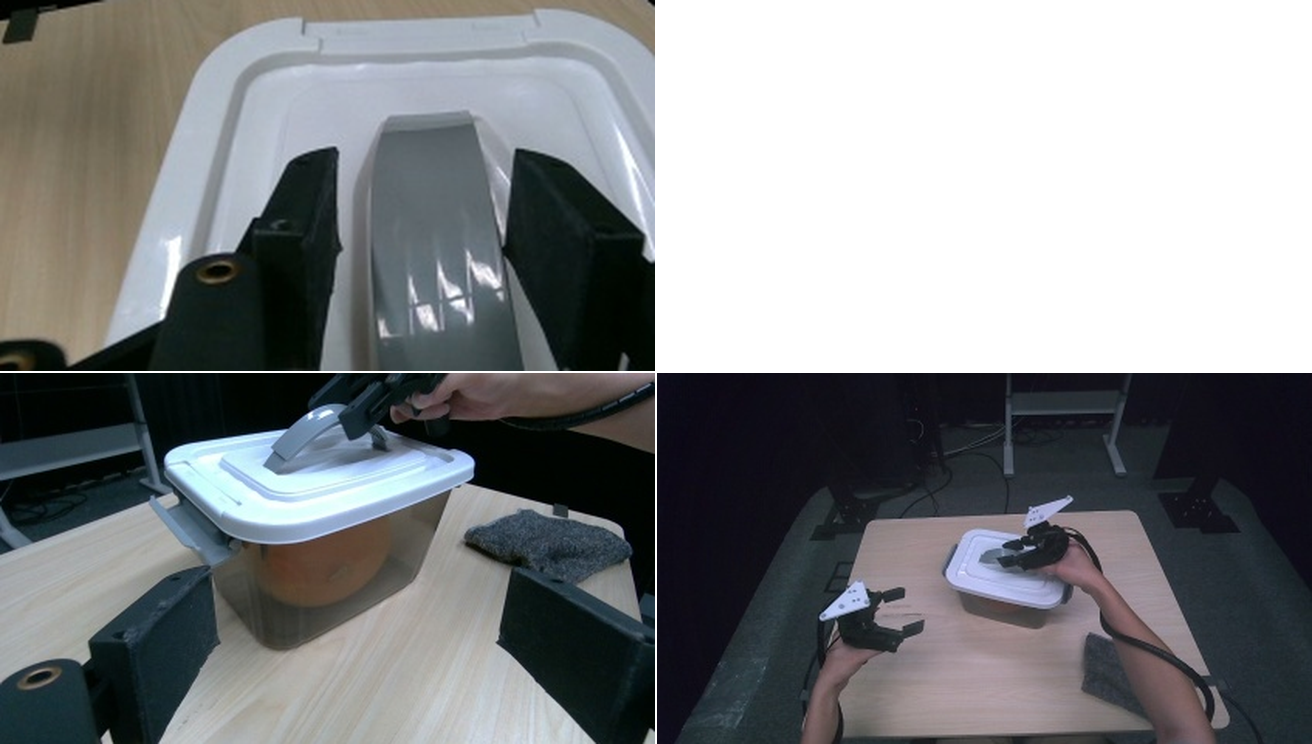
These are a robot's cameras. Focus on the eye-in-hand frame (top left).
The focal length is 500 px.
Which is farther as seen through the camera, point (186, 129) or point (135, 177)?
point (135, 177)

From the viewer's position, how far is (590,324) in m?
0.07

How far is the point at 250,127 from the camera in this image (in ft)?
0.58

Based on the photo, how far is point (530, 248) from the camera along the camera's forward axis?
0.286ft

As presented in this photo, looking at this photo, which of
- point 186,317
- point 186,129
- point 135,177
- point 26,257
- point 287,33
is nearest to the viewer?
point 186,317

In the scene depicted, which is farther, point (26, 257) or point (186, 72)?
point (186, 72)

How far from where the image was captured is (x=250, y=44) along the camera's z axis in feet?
0.62

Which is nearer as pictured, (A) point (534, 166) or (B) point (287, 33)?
(A) point (534, 166)

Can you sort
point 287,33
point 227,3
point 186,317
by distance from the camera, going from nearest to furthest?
1. point 186,317
2. point 287,33
3. point 227,3

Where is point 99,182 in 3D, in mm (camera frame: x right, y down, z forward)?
(-144, -3, 331)

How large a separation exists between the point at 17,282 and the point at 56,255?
22 millimetres

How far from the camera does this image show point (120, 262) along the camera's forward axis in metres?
0.29

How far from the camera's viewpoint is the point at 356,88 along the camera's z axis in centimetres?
18.4

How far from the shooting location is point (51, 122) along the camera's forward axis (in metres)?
0.37

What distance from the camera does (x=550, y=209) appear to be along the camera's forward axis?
7.9 centimetres

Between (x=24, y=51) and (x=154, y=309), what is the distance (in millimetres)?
393

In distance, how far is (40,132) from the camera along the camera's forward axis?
1.188ft

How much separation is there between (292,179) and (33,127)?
1.120 ft

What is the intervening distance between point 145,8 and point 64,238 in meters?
0.23

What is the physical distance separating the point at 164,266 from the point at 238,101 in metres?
0.07

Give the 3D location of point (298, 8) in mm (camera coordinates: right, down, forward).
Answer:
(-24, -153, 423)

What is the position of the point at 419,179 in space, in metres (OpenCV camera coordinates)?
(0.018, -0.001, 0.092)

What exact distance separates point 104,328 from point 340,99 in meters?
0.18
